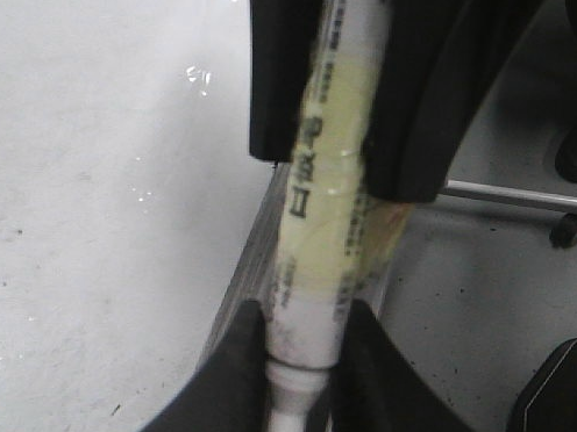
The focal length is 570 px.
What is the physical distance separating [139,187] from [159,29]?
7.1cm

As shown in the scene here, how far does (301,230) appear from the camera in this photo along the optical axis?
0.335ft

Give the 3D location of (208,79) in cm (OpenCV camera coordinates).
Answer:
(-3.5, -6.0, 24.9)

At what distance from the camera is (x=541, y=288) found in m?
1.10

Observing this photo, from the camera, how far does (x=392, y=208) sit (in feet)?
0.38

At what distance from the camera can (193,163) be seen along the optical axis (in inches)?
9.30

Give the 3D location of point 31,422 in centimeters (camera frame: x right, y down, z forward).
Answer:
(-8.0, 6.4, 18.8)

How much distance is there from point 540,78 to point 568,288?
52.4 cm

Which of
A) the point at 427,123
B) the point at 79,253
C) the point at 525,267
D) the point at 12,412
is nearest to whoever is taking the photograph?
the point at 427,123

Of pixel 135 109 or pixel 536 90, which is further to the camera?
pixel 536 90

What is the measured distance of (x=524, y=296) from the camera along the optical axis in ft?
3.61

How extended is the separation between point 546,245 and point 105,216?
3.591 ft

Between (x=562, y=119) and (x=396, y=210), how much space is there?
1.32m

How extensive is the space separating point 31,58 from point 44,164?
0.133 ft

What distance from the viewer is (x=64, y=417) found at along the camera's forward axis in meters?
0.19

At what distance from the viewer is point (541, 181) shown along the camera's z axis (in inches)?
47.73

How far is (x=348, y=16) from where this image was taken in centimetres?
9.3

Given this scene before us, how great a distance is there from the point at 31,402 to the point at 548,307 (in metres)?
1.06

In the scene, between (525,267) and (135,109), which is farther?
(525,267)

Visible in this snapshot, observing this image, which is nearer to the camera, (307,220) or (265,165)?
(307,220)

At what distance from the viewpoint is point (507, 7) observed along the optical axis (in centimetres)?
9.6

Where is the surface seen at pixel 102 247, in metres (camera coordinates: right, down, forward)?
(-0.067, 0.011, 0.210)

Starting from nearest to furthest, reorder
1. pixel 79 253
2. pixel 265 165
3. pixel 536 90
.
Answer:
pixel 79 253, pixel 265 165, pixel 536 90
